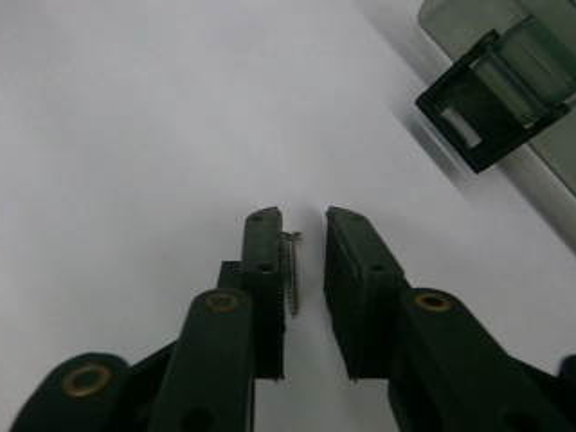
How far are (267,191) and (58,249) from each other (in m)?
0.07

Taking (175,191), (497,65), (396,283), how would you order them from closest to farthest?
(396,283) < (497,65) < (175,191)

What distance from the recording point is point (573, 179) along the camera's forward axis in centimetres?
11.4

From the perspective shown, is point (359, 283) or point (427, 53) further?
point (427, 53)

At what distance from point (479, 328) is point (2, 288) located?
126 millimetres

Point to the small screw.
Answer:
[292, 274]

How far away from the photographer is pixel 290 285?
4.42 inches

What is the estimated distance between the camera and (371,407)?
10.8 centimetres

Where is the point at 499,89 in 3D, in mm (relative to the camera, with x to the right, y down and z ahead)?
(52, -32, 99)

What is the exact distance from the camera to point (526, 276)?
114 millimetres

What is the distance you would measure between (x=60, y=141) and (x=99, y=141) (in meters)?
0.01

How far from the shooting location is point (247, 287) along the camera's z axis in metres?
0.07

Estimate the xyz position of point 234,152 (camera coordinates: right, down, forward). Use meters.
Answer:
(-0.016, -0.020, 0.120)

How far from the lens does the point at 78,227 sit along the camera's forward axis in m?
0.12

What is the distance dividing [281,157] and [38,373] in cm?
9.5

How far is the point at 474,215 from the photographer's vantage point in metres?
0.12

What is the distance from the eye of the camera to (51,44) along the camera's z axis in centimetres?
12.6

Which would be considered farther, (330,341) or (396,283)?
(330,341)
